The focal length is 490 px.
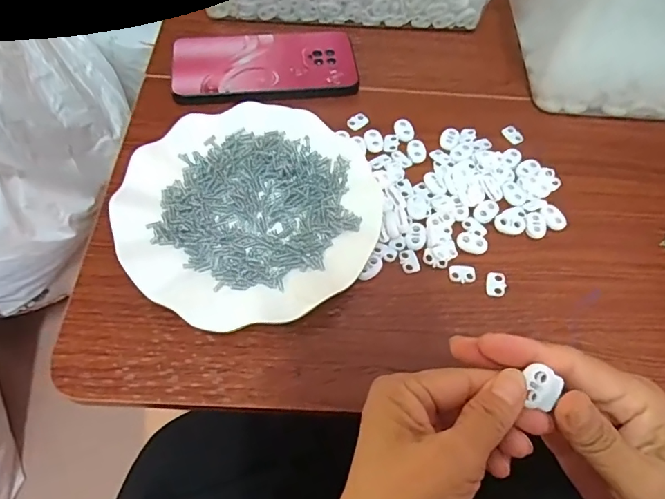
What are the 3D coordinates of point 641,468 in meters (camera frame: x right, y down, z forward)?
(0.144, 0.102, 0.230)

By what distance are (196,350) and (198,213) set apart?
0.10 metres

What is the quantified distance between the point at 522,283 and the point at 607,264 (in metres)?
0.07

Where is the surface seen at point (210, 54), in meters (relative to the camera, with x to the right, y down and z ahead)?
(-0.111, -0.178, 0.449)

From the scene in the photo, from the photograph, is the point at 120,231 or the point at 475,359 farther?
the point at 120,231

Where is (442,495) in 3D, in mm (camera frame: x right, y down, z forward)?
(45, 100, 200)

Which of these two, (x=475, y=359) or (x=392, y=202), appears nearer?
(x=475, y=359)

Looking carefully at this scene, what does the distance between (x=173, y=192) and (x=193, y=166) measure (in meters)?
0.03

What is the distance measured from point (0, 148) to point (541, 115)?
59.2 cm

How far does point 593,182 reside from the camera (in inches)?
16.01

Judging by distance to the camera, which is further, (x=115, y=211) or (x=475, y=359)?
(x=115, y=211)

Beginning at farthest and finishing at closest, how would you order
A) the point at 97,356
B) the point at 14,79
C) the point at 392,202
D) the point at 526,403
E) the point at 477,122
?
the point at 14,79
the point at 477,122
the point at 392,202
the point at 97,356
the point at 526,403

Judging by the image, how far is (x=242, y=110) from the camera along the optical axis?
39.9 centimetres

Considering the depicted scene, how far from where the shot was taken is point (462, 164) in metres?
0.40

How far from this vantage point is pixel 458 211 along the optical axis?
1.245 ft

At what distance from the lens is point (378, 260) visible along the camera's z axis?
1.170ft

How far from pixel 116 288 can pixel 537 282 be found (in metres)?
0.30

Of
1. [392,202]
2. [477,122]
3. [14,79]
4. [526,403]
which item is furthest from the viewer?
[14,79]

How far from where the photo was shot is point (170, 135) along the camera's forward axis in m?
0.38

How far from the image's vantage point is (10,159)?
594 mm

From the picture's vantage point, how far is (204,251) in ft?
1.14

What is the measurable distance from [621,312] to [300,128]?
27.5cm

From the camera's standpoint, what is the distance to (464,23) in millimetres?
491
